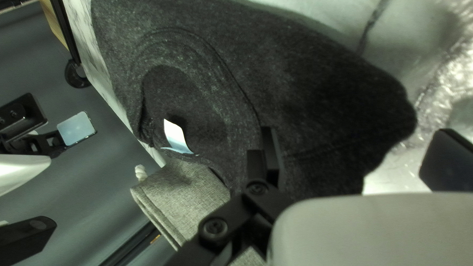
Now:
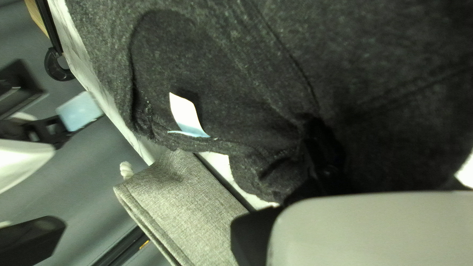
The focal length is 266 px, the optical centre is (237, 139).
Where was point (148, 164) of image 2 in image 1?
[160, 166]
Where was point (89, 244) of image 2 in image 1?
[105, 239]
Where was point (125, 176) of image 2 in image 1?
[140, 179]
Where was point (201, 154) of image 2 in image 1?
hidden
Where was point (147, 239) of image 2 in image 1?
[158, 234]
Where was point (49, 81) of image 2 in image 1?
[68, 88]
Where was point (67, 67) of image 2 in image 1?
[84, 76]
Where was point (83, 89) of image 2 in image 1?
[98, 96]
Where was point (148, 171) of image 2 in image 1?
[160, 173]
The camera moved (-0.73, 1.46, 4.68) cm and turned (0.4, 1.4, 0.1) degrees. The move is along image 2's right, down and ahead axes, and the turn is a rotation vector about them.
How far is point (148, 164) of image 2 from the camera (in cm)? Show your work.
In image 1: (160, 166)
Lens distortion: small
Corrected for the turn = (160, 166) rotated by (-0.4, -1.4, -0.1) degrees = (153, 168)
Disparity in x = 153 - 148 = 5 px, too small to triangulate
Estimated depth: about 68.4 cm
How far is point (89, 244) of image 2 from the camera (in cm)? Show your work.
In image 1: (105, 239)
Lens distortion: small
Corrected for the turn = (105, 239) rotated by (-0.4, -1.4, -0.1) degrees = (97, 243)
Disparity in x = 97 - 89 = 8 px, too small to triangulate
Estimated depth: about 60.9 cm
